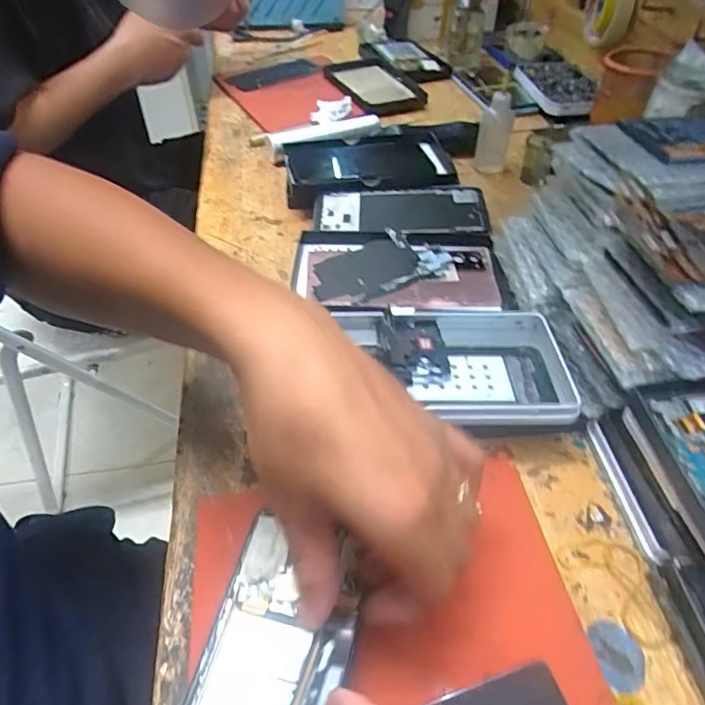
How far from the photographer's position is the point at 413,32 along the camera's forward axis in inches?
36.07

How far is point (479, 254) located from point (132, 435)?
1072 millimetres

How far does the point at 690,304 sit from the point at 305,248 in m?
0.31

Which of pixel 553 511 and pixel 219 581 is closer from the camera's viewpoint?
pixel 219 581

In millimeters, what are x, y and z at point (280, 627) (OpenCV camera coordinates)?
(-37, 140, 261)

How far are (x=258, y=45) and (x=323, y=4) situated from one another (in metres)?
0.13

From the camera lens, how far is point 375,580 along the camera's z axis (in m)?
0.26

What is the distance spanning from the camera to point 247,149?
0.65 meters

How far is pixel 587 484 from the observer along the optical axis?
331 mm

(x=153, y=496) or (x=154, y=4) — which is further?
(x=153, y=496)

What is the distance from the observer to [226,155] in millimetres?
640

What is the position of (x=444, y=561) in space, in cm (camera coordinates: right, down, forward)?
(3.9, 8.9, 21.9)

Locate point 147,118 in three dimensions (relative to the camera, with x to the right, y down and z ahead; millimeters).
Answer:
(-333, -381, 833)

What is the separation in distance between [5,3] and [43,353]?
426 mm

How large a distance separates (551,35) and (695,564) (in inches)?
28.01

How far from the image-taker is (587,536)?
0.31m

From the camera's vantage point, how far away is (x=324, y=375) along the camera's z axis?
0.21m

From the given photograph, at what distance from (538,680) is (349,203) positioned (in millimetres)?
412

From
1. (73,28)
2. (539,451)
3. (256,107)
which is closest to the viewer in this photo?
(539,451)

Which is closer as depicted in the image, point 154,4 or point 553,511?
point 553,511

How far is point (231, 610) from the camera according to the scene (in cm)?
26.8

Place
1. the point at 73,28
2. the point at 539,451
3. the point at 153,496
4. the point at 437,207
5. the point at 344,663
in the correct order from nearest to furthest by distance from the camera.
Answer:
the point at 344,663 → the point at 539,451 → the point at 437,207 → the point at 73,28 → the point at 153,496

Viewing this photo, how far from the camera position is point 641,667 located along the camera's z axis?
260mm
